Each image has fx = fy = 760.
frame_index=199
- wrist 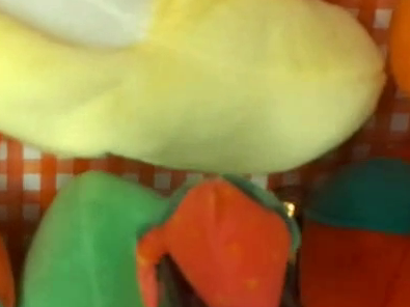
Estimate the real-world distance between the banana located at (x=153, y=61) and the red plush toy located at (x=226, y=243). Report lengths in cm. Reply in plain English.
About 4.6cm, straight-line.
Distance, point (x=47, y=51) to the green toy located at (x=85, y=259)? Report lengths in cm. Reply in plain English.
Best guess: 6.1cm.
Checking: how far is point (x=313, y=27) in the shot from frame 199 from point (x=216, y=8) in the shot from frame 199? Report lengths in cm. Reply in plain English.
approx 2.9cm
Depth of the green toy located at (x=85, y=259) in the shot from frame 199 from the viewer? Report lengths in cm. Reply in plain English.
About 20.3cm from the camera.
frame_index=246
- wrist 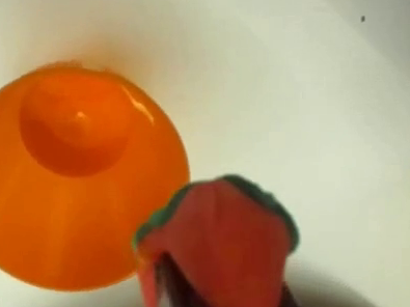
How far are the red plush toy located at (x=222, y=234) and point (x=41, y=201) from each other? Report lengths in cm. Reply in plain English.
It's about 16.1cm.
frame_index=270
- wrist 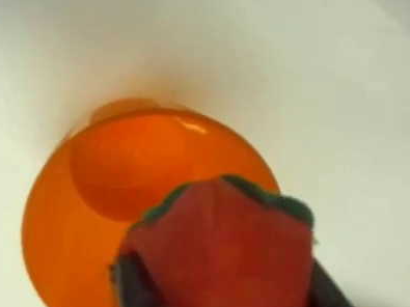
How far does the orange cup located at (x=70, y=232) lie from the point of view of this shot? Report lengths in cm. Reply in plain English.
Looks like 27.4cm.
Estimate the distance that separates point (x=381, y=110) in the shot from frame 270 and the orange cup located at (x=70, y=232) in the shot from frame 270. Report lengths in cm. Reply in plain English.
~12.9cm
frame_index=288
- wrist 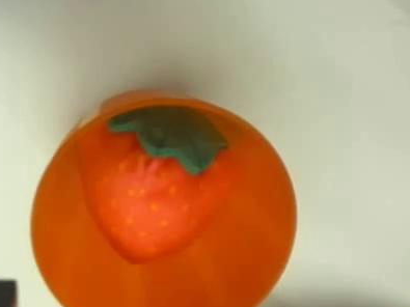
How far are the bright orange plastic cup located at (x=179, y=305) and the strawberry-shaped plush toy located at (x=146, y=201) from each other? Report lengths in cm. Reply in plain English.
3.6cm or so.
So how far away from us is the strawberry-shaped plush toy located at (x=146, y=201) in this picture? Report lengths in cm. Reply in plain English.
Looks like 25.6cm.
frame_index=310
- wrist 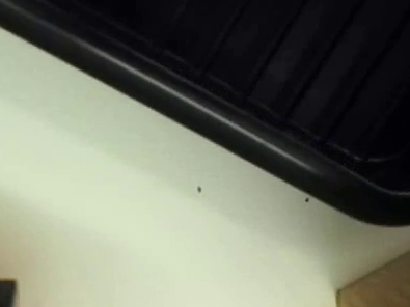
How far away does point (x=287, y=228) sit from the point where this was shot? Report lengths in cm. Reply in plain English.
It's roughly 29.9cm from the lens.
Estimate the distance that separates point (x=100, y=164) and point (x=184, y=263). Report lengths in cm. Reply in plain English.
That's roughly 5.2cm.
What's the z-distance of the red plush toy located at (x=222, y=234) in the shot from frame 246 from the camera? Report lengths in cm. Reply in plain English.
15.8cm from the camera.
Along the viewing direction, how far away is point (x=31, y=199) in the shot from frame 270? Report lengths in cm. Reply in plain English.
Estimated at 21.5cm.
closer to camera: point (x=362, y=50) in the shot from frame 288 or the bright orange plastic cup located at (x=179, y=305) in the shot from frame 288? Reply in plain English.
The closer one is the bright orange plastic cup located at (x=179, y=305) in the shot from frame 288.
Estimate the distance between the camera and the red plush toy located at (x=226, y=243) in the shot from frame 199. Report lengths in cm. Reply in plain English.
The depth is 16.4cm.
